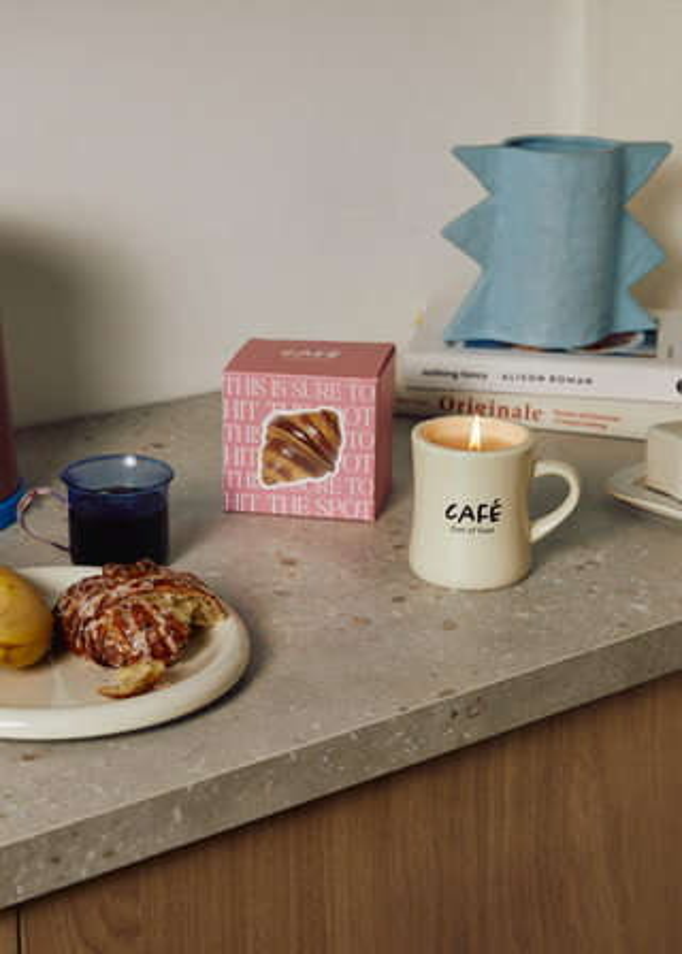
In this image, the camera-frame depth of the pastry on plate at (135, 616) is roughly 87.1 cm.
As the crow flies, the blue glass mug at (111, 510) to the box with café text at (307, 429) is 16.5 cm.
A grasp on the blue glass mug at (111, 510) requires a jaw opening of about 9.9 cm.
